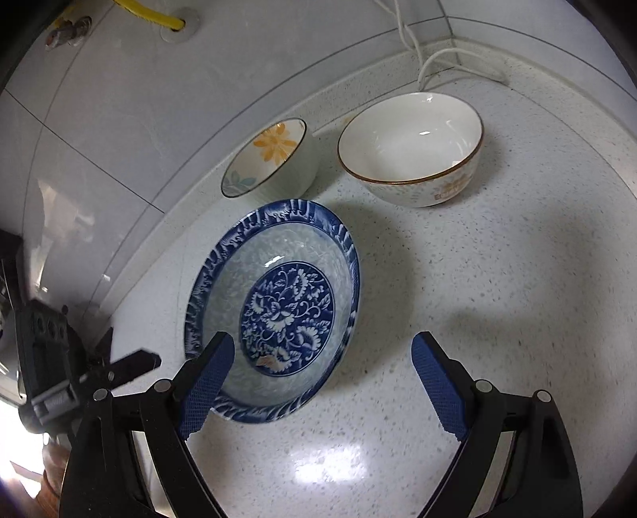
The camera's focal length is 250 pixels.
Find the depth of the surface at (238, 444).
17.9 cm
How far away does the surface at (292, 75) sit from the point where this was shot?
31.5 cm
camera to the surface at (475, 318) distance pls
13.8 cm
distance camera the surface at (146, 106)
26.1 cm
Where along the depth axis is the surface at (328, 60), counting from the camera?
30.2 cm
What distance is there between the surface at (475, 318) and the surface at (238, 444)?
23.0 cm
